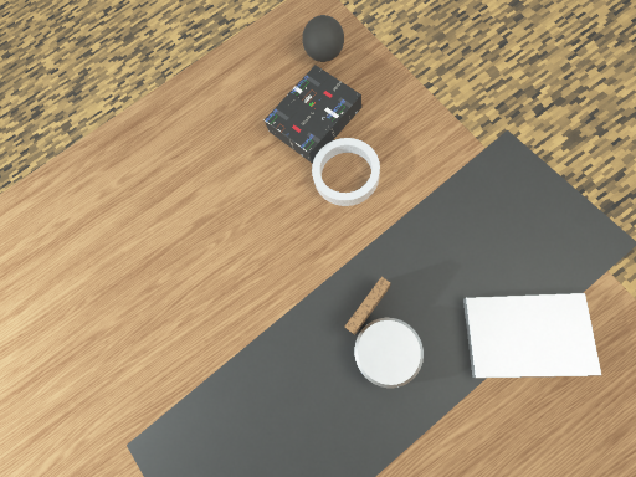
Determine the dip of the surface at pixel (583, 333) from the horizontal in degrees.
0°

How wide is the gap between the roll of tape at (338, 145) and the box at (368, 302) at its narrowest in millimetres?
120mm

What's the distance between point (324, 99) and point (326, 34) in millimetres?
100mm

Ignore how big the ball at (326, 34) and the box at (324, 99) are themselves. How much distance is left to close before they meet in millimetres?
16mm

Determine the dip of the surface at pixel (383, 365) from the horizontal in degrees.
0°

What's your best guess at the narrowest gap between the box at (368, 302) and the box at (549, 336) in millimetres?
98mm

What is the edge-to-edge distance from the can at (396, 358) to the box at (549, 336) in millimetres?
62mm

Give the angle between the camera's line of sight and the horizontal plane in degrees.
73°

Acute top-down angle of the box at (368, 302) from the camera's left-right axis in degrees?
52°

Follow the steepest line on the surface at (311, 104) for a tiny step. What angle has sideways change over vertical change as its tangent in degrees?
90°

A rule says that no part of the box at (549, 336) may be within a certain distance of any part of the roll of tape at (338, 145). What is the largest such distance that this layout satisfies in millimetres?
193mm

